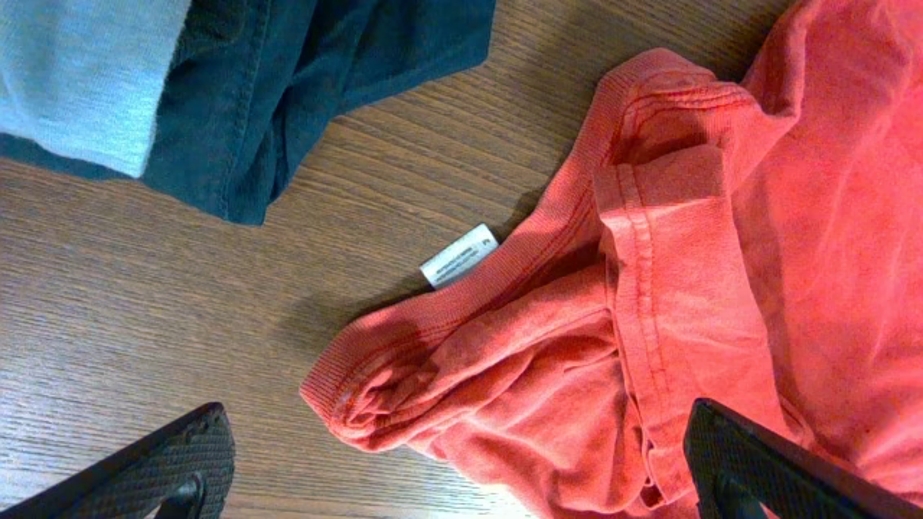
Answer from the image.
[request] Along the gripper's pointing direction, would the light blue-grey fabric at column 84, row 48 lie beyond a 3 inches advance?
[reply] no
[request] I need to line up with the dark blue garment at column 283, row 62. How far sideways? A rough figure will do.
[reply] 2 inches to the left
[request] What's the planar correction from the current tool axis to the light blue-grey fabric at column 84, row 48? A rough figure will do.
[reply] 3 inches to the left, 3 inches up
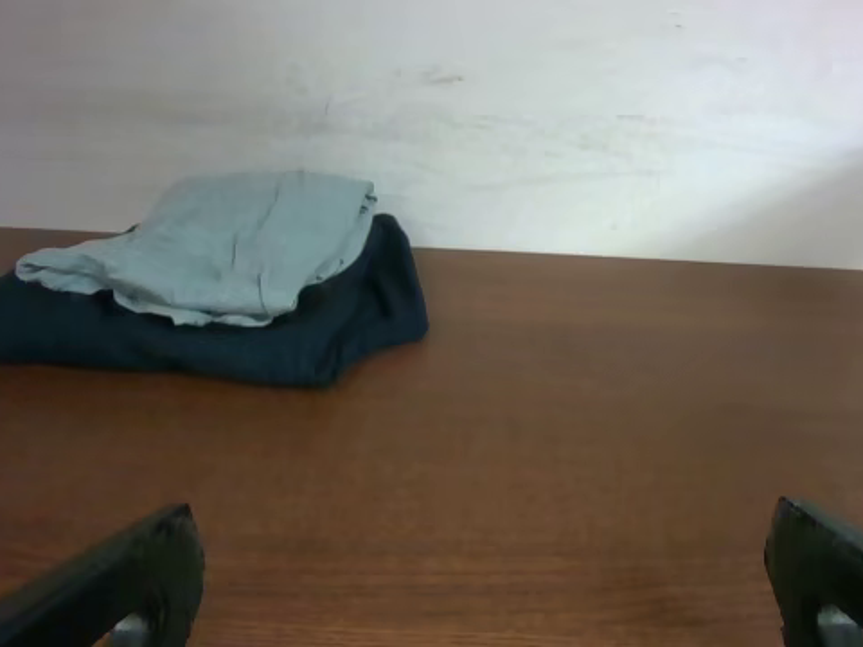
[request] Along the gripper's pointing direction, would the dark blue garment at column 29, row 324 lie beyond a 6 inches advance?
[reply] yes
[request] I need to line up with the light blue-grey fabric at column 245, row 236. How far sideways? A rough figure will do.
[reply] 7 inches to the left
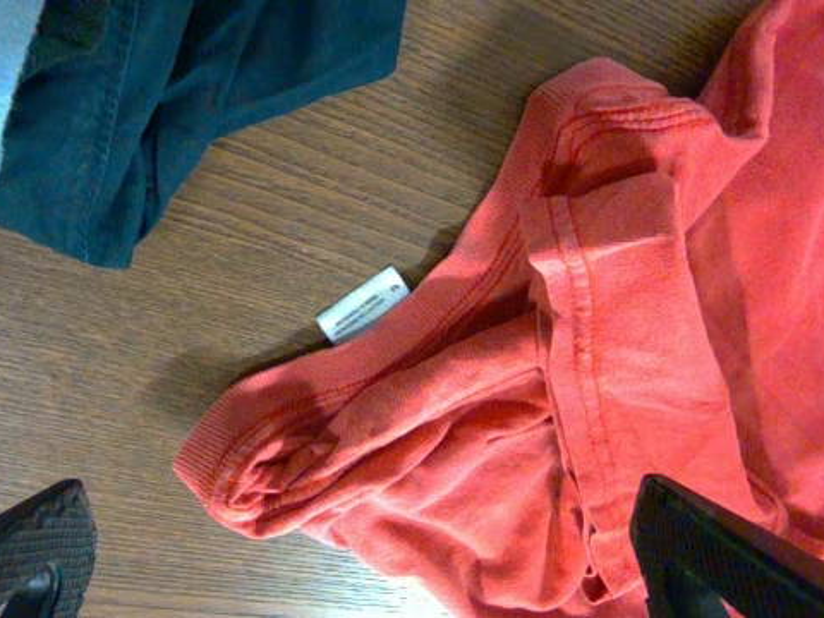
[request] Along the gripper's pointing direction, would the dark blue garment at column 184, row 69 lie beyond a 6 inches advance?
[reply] no
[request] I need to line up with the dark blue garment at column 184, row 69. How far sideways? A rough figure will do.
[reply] 2 inches to the left
